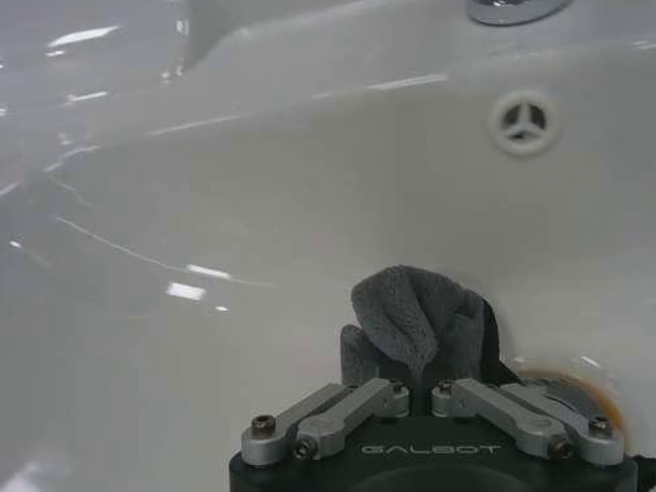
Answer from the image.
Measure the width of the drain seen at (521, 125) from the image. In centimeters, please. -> About 2.8 centimeters.
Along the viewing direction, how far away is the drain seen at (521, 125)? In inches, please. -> Looks like 8.3 inches.
